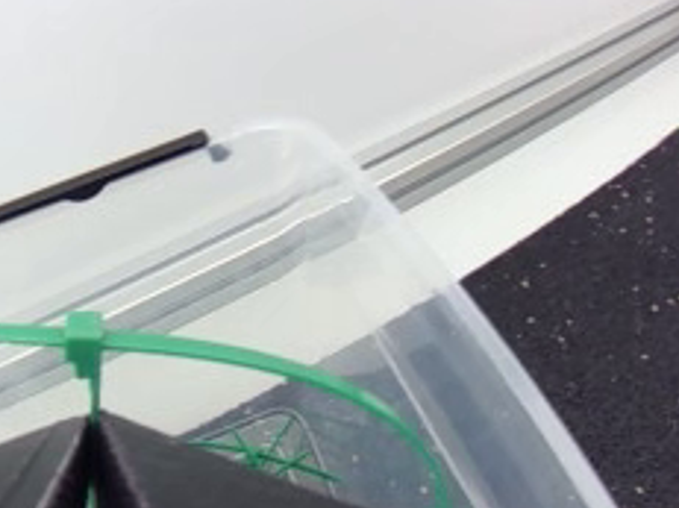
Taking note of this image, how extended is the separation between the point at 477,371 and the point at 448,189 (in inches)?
13.53

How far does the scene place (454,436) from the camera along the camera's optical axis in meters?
0.214

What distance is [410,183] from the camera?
503 mm

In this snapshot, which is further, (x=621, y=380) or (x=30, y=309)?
(x=621, y=380)

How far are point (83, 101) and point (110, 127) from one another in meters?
0.026

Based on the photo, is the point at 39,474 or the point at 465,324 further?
the point at 465,324

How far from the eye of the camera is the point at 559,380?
0.389 metres

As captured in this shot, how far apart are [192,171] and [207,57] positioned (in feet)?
0.475

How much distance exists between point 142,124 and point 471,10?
0.281m

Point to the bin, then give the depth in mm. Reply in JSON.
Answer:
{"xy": [357, 254], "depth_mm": 241}

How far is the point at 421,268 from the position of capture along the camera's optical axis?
208mm

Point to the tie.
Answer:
[92, 336]

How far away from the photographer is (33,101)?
324 millimetres

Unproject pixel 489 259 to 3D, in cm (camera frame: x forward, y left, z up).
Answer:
(45.5, -10.5, -0.4)

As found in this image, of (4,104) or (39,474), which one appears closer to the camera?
(39,474)

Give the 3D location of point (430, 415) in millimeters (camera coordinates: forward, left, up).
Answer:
(227, -34, -54)

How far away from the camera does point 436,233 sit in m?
0.490

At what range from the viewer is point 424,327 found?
0.214 meters

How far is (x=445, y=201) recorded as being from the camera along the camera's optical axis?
0.515 meters
